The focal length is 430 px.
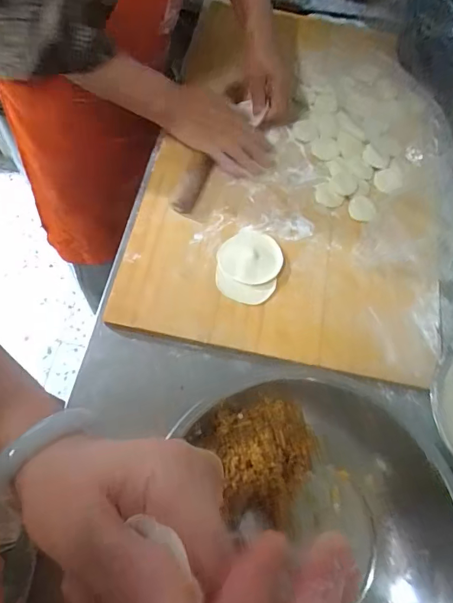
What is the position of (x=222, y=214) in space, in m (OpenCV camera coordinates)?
(-0.006, -0.118, 0.587)

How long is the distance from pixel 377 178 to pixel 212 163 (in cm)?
23.9

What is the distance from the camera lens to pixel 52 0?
455mm

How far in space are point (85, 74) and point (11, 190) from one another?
48.91 inches

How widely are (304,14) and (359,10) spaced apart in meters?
0.126

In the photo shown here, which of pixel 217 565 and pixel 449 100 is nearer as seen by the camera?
pixel 217 565

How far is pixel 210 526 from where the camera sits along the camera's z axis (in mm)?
145

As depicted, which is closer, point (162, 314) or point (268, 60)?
point (162, 314)

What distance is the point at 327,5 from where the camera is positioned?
33.89 inches

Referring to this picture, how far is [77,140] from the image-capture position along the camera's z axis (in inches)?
27.81

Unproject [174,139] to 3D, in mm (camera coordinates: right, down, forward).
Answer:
(-74, -233, 621)

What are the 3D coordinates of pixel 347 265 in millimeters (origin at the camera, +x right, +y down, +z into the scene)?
(159, -47, 568)

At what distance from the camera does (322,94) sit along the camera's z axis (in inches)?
28.02

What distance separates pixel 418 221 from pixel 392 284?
0.101m

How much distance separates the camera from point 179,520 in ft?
0.482

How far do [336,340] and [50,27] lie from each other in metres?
0.480

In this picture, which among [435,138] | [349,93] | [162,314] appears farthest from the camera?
[349,93]

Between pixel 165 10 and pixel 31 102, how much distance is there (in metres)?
0.233

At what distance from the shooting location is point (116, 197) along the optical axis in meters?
0.818

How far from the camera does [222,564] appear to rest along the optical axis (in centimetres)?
13.8

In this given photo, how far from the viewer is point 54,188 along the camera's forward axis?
79.6cm

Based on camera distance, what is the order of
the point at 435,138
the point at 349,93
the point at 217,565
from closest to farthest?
the point at 217,565 < the point at 435,138 < the point at 349,93

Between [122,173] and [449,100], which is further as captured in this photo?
[122,173]
